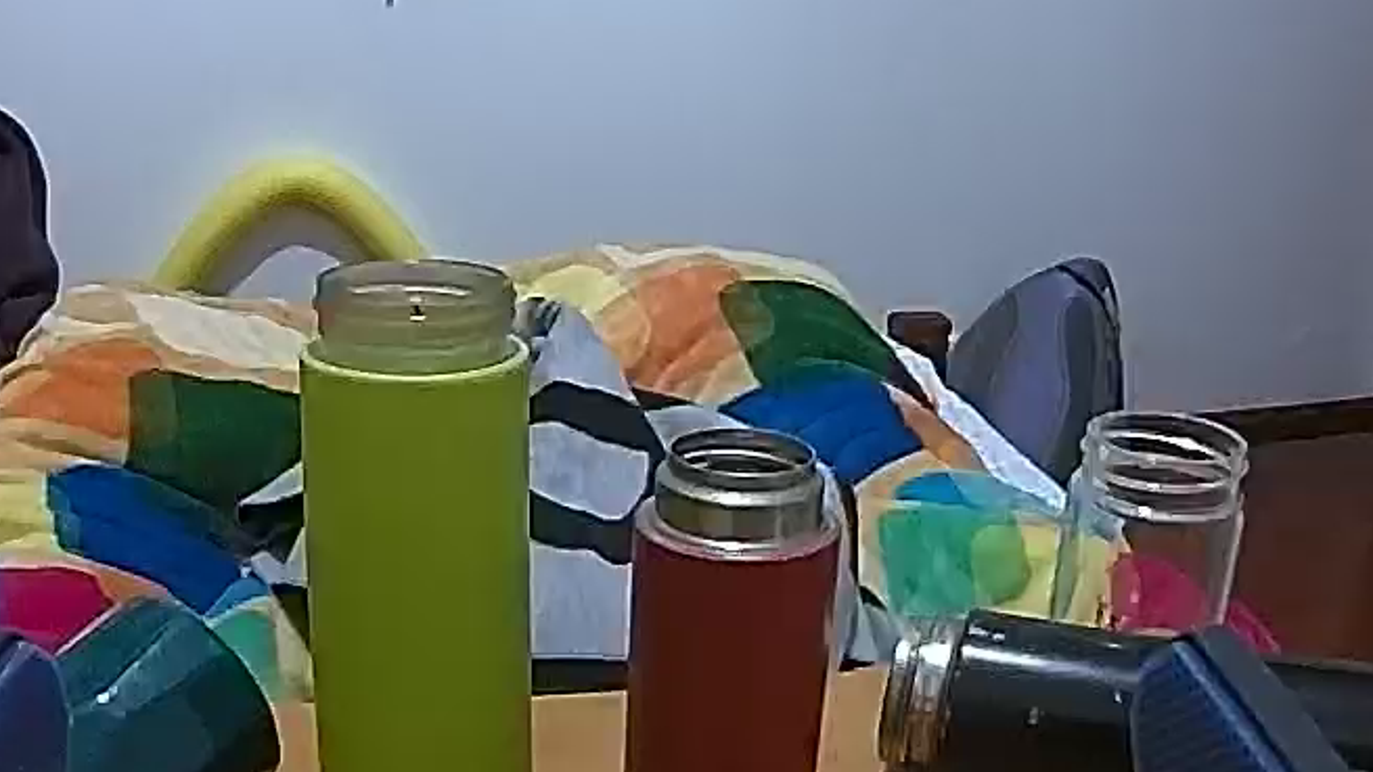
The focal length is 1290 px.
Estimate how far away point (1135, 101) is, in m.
2.10
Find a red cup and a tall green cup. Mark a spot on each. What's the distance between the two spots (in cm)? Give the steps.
Red cup: pixel (731, 660), depth ~ 35.4 cm
Tall green cup: pixel (417, 597), depth ~ 33.0 cm
Difference in the image plane ~ 8.9 cm
Depth difference = 35.4 - 33.0 = 2.4 cm
Distance = sqrt(difference in the image plane**2 + depth difference**2) = sqrt(8.9**2 + 2.4**2) = 9.2 cm
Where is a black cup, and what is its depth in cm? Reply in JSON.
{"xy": [1024, 701], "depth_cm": 37.3}
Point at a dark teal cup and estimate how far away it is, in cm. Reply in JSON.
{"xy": [155, 764], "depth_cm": 33.1}
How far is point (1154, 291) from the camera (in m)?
2.21
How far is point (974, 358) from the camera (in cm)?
201.5
